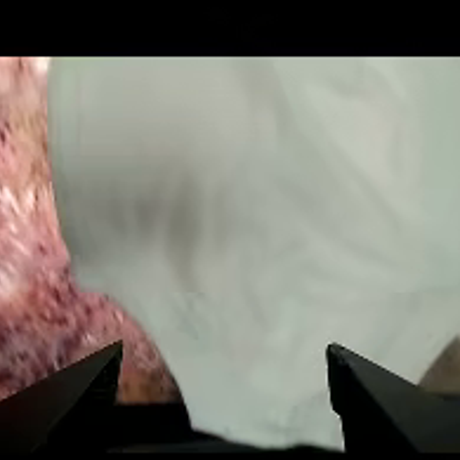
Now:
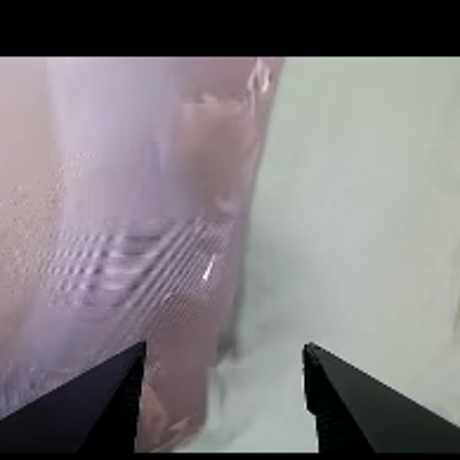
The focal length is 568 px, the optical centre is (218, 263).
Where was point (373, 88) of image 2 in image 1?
out of view
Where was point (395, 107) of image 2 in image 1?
out of view
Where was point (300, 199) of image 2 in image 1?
out of view
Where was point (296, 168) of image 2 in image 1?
out of view
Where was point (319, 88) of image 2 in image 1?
out of view
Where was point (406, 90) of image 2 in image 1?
out of view
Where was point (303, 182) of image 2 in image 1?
out of view
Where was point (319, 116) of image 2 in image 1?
out of view
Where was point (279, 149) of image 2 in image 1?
out of view
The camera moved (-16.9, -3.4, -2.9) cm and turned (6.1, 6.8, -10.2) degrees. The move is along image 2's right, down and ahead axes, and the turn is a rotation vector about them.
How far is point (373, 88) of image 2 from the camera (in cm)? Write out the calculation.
Match in image 1: out of view, so can't triangulate
Depth ≈ 23.3 cm
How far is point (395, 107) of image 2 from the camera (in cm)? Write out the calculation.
Match in image 1: out of view, so can't triangulate
Depth ≈ 24.4 cm
